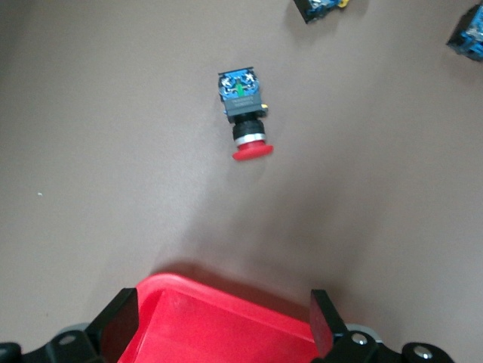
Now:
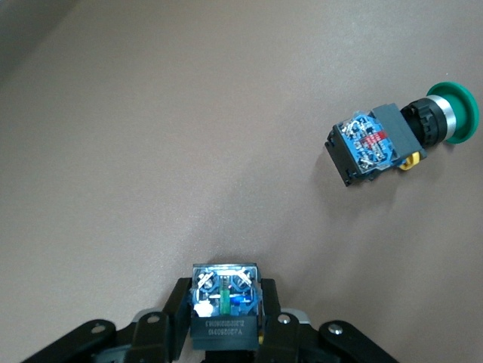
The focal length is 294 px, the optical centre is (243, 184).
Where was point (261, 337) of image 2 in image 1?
[263, 104]
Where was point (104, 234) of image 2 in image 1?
[157, 71]
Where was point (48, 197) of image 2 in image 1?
[114, 52]
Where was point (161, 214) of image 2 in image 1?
[191, 54]
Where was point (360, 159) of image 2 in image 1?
[312, 0]
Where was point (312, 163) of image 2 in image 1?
[284, 10]
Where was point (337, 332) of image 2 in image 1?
on the gripper
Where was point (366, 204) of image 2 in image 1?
[319, 34]
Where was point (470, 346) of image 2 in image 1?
[375, 109]
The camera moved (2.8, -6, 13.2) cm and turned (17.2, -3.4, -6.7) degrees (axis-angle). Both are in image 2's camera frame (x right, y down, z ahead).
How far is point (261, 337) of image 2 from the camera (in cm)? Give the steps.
Same point in image 1: (263, 104)
Lens distortion: small
Without the rotation = (263, 104) rotated by (-17.2, 3.4, 6.7) degrees = (284, 198)
Parallax in y = 198 - 337 = -139 px
Pixels from centre = 198 - 184 = 14 px
Depth = (focal length × move down - pixels from centre × move ahead) / parallax = (294 × (-6) - 14 × 13.2) / (-139) = (-1764 - 184.8) / (-139) = -1948.8 / (-139) = 14.0 cm
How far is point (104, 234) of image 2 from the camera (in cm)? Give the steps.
Same point in image 1: (157, 71)
Lens distortion: small
Without the rotation = (157, 71) rotated by (-17.2, 3.4, 6.7) degrees = (189, 158)
Parallax in x = 189 - 104 = 85 px
Pixels from centre = 189 - 243 = -54 px
Depth = (focal length × move right - pixels from centre × move ahead) / parallax = (294 × 2.8 - (-54) × 13.2) / 85 = (823.2 - (-712.8)) / 85 = 1536 / 85 = 18.1 cm
